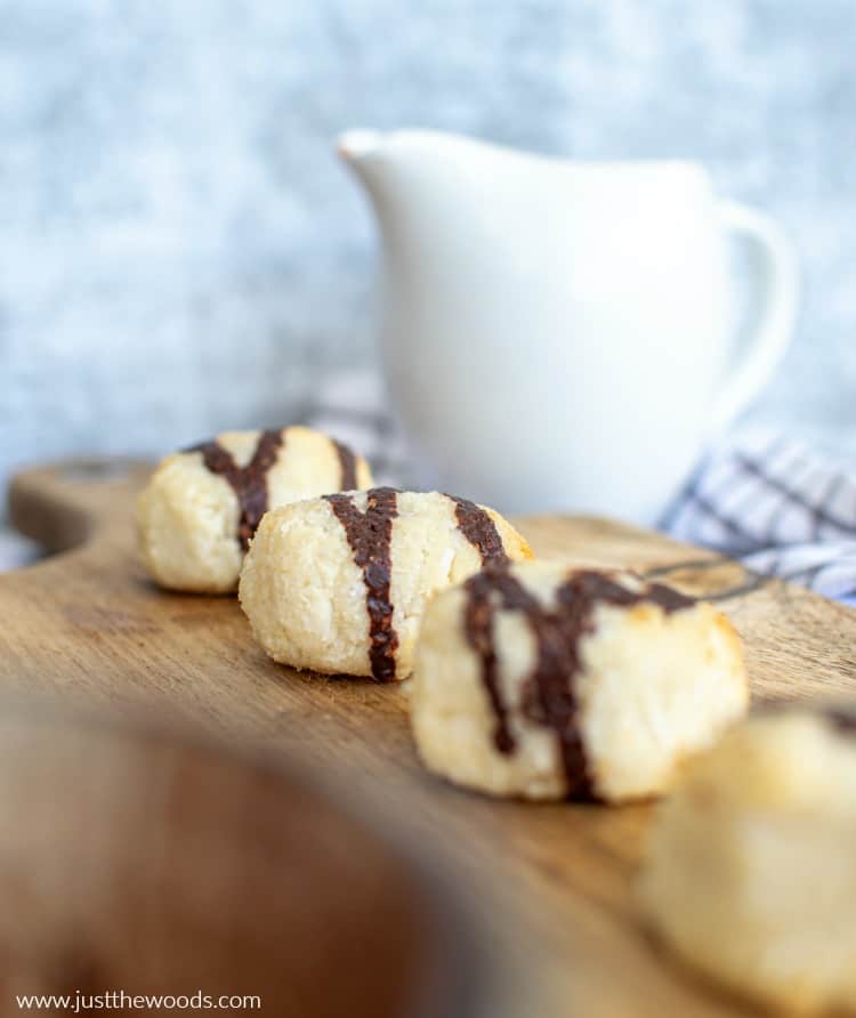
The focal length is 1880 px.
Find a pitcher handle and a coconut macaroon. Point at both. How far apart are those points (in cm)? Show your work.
Pitcher handle: pixel (766, 308), depth ≈ 42.8 cm
Coconut macaroon: pixel (571, 684), depth ≈ 26.4 cm
Difference across the image ≈ 9.0 cm
Depth difference = 42.8 - 26.4 = 16.4 cm
Total distance = √(difference across the image² + depth difference²) = √(9.0² + 16.4²) = 18.7 cm
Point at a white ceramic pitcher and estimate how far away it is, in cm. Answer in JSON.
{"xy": [565, 318], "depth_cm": 39.6}
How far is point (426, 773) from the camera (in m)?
0.275
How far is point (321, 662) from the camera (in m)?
0.302
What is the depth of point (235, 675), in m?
0.308
